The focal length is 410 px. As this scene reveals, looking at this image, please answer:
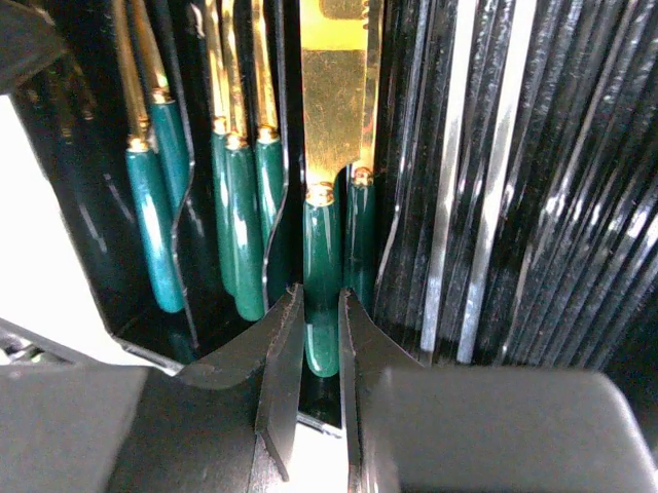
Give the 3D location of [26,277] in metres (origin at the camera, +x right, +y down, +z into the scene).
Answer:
(-0.248, 0.027, 0.317)

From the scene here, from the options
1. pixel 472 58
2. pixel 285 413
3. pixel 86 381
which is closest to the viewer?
pixel 86 381

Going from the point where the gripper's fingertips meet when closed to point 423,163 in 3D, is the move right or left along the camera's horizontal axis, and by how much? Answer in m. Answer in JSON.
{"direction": "right", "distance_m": 0.034}

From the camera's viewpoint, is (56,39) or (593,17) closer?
(593,17)

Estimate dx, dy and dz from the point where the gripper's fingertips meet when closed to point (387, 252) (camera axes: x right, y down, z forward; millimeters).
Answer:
(25, -16, 10)

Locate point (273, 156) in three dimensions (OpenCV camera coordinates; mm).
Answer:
(-24, -32, 149)

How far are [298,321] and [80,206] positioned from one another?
0.114 metres

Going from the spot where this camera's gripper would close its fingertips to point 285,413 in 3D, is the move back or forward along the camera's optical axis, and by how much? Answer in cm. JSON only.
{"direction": "back", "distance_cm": 6.0}

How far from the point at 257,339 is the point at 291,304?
0.028 m

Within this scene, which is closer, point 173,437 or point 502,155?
point 173,437

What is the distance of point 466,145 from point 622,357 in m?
0.098

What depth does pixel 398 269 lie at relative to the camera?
6.35 inches

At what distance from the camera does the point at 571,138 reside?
115mm

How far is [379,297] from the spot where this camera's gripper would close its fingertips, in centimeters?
3.3

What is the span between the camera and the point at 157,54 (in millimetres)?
147

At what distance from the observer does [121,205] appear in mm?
183

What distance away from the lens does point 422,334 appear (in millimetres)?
172

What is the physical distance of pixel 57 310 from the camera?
1.068 feet

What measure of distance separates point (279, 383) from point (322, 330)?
0.071 meters

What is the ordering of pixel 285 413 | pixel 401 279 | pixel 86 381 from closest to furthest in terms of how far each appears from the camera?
pixel 86 381, pixel 285 413, pixel 401 279

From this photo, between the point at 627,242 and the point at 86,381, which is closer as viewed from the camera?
the point at 86,381

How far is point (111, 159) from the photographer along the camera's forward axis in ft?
0.573

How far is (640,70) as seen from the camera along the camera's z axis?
0.101m

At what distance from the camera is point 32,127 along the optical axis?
142 mm

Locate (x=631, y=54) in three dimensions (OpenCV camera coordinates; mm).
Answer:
(74, -48, 100)

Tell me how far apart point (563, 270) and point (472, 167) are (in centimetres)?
4.8

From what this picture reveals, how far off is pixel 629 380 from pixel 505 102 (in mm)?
115
